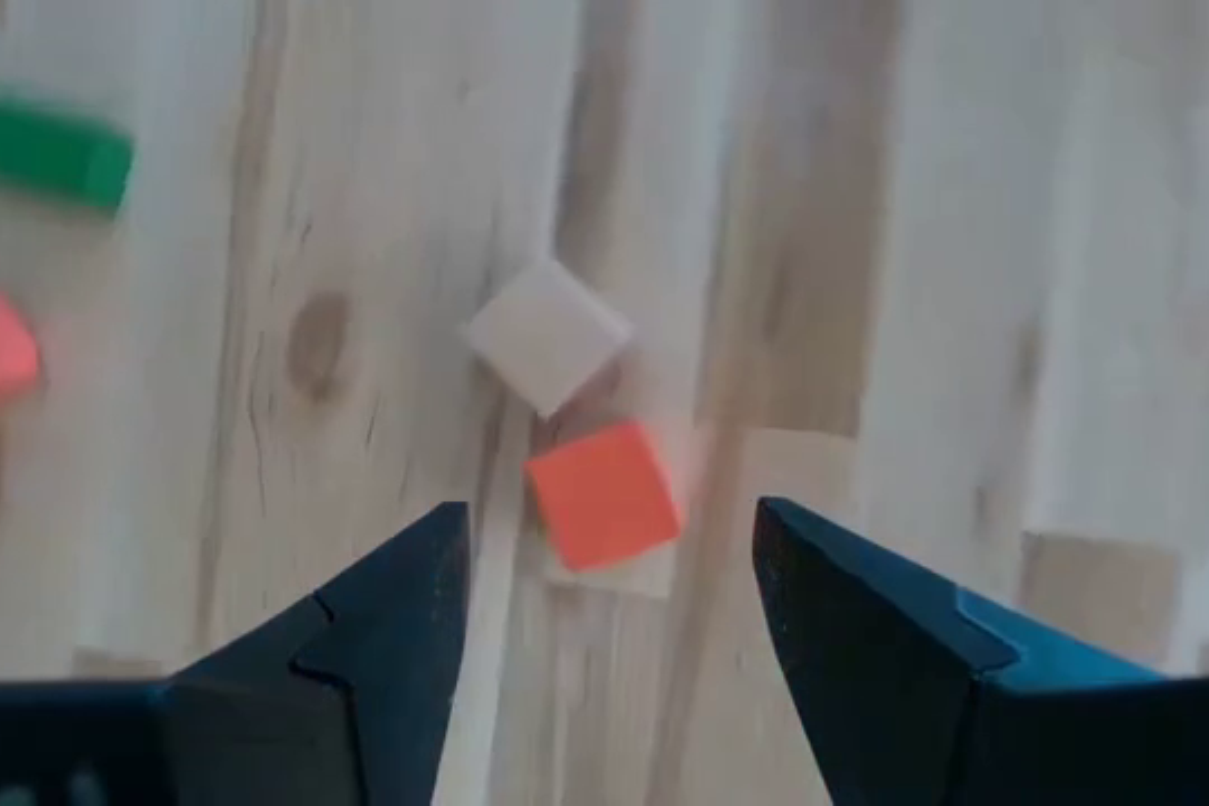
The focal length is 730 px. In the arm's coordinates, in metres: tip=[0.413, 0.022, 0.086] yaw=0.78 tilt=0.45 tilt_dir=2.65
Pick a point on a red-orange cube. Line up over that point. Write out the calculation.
Red-orange cube: at (603, 493)
Where the gripper would land: (634, 501)
Offset right in the image ≈ -0.007 m
Offset up in the image ≈ 0.001 m
Image right, in the arm's axes = (cos(yaw), sin(yaw)) = (cos(0.78), sin(0.78)) = (0.711, 0.703)
Image up, in the arm's axes = (-sin(yaw), cos(yaw)) = (-0.703, 0.711)
Move = offset right * image right + offset up * image up = -0.007 * (0.711, 0.703) + 0.001 * (-0.703, 0.711) = (-0.006, -0.004) m
Target = tip + move = (0.413, 0.022) + (-0.006, -0.004) = (0.407, 0.018) m
Length of the move = sqrt((-0.006)^2 + (-0.004)^2) = 0.007 m
Already lined up (within 0.02 m)? 0.007 < 0.02, so yes
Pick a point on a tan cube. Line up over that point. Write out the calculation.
Tan cube: at (542, 334)
Where the gripper would land: (634, 501)
Offset right in the image ≈ -0.021 m
Offset up in the image ≈ 0.039 m
Image right, in the arm's axes = (cos(yaw), sin(yaw)) = (cos(0.78), sin(0.78)) = (0.711, 0.703)
Image up, in the arm's axes = (-sin(yaw), cos(yaw)) = (-0.703, 0.711)
Move = offset right * image right + offset up * image up = -0.021 * (0.711, 0.703) + 0.039 * (-0.703, 0.711) = (-0.042, 0.013) m
Target = tip + move = (0.413, 0.022) + (-0.042, 0.013) = (0.371, 0.035) m
Length of the move = sqrt((-0.042)^2 + 0.013^2) = 0.044 m
Already lined up (within 0.02 m)? 0.044 >= 0.02, so no
